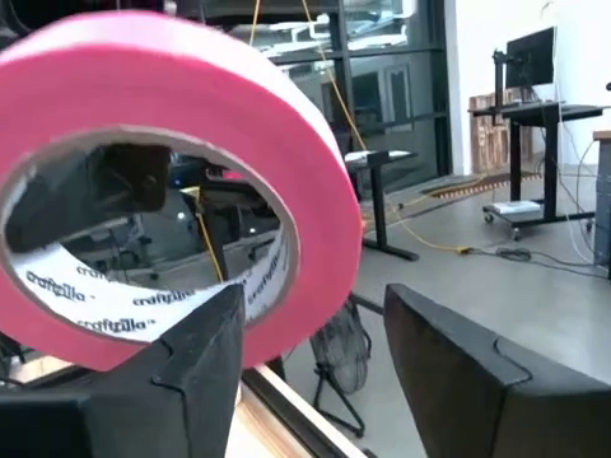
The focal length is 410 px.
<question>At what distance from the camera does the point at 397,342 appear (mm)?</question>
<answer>96 mm.</answer>
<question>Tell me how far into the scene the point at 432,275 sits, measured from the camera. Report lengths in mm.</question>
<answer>2935 mm.</answer>
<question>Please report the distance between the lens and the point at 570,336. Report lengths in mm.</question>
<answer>Somewhere near 2067 mm.</answer>
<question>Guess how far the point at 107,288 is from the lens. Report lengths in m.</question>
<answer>Roughly 0.138 m.</answer>
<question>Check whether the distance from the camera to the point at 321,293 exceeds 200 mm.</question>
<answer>No</answer>
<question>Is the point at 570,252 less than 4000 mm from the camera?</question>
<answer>Yes</answer>
